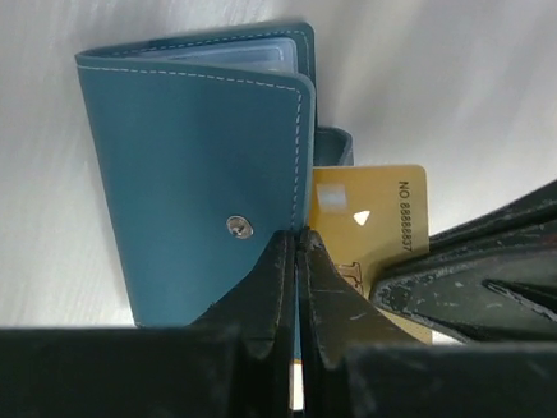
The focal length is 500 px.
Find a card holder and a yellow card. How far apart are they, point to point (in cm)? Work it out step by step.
Card holder: pixel (207, 141), depth ≈ 14.1 cm
Yellow card: pixel (369, 210), depth ≈ 14.7 cm
Gap across the image ≈ 5.1 cm
Depth gap = 14.7 - 14.1 = 0.6 cm
Total distance = √(gap across the image² + depth gap²) = √(5.1² + 0.6²) = 5.1 cm
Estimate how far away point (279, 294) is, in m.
0.10
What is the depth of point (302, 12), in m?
0.18
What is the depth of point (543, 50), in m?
0.24
